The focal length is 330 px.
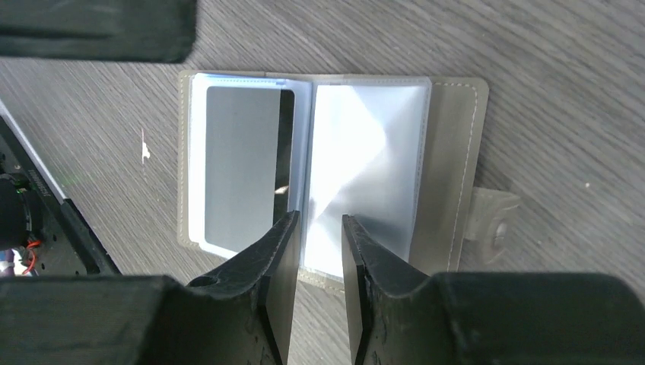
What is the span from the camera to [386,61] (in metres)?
0.14

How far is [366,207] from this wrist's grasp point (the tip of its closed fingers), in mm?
23

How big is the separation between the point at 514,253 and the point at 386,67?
9.2 centimetres

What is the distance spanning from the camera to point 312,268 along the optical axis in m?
0.17

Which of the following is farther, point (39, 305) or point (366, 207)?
point (366, 207)

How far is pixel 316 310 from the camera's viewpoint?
17.4 centimetres

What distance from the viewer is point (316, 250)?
166 millimetres

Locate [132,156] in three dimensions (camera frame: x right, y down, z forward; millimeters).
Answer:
(-135, -19, 230)

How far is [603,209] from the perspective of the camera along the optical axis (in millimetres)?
113

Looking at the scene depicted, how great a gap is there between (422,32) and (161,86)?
0.528 feet

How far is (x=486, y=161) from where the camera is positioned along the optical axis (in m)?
0.13

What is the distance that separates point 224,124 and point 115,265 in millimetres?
174

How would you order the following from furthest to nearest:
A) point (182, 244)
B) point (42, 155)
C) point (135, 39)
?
1. point (42, 155)
2. point (182, 244)
3. point (135, 39)

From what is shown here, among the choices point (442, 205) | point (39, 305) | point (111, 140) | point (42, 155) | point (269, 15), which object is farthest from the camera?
point (42, 155)

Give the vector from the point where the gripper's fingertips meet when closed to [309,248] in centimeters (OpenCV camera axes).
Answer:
(-0.4, 1.6, 1.8)

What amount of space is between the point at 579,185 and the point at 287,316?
11.2 centimetres

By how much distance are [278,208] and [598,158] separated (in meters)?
0.13

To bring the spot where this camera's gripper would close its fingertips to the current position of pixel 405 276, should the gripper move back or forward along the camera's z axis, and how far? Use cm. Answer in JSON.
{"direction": "back", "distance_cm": 7.1}

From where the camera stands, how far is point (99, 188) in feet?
0.83

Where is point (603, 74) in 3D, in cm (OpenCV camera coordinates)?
(9.3, -3.6, 10.8)

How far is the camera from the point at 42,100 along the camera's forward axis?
277mm

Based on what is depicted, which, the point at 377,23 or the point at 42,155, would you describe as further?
the point at 42,155

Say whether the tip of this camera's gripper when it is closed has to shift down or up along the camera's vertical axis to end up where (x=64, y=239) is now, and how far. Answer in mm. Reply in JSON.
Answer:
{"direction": "down", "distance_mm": 29}

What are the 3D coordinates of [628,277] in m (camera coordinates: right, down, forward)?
(0.104, 0.032, 0.112)

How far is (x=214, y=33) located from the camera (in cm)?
18.2

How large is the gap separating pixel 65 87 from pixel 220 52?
0.544ft

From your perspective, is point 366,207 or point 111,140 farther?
point 111,140
